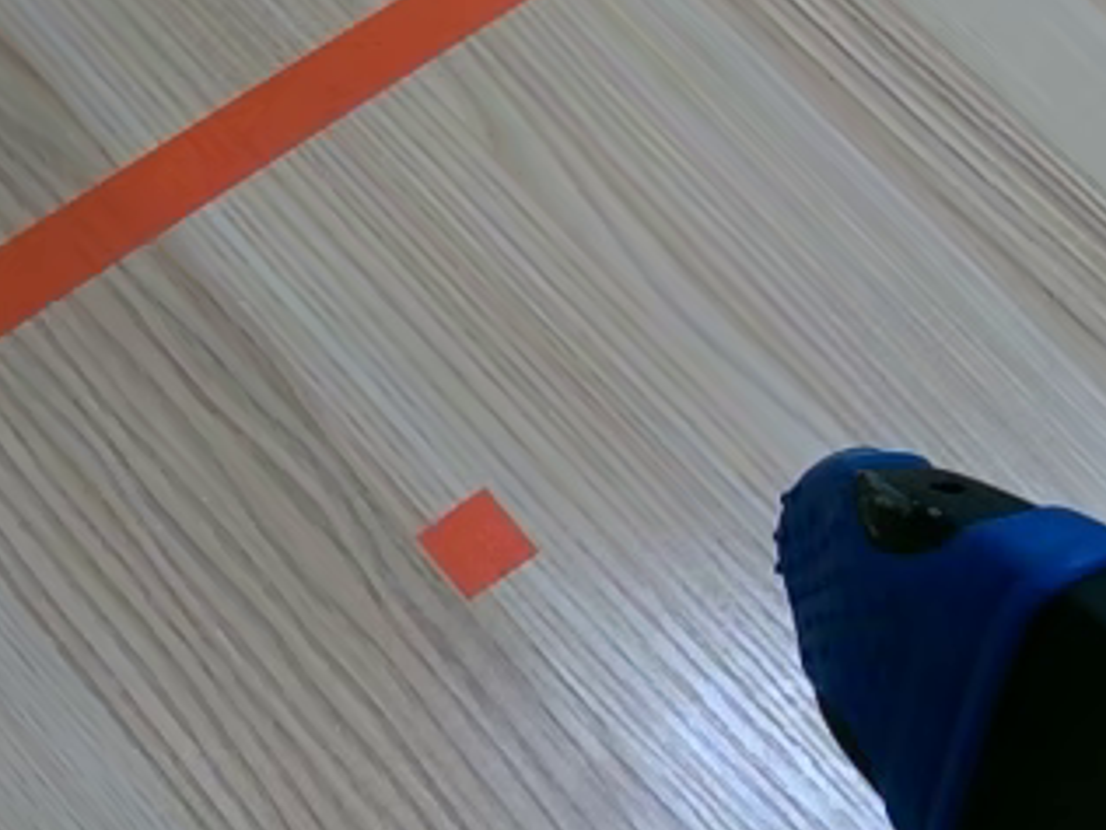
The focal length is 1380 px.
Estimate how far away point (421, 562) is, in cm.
30.6
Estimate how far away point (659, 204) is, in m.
0.345
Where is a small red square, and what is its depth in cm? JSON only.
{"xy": [470, 541], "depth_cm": 30.8}
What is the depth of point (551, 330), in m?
0.329
